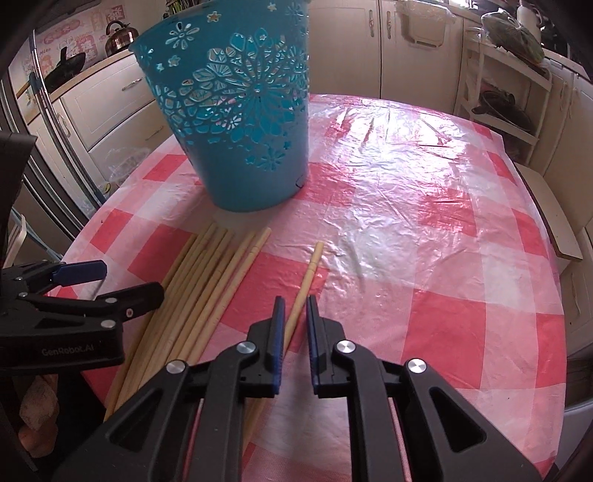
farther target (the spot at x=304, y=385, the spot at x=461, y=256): spot at x=461, y=256
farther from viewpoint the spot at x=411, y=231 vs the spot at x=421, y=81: spot at x=421, y=81
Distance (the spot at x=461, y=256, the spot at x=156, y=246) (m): 0.245
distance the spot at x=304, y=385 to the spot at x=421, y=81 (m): 1.143
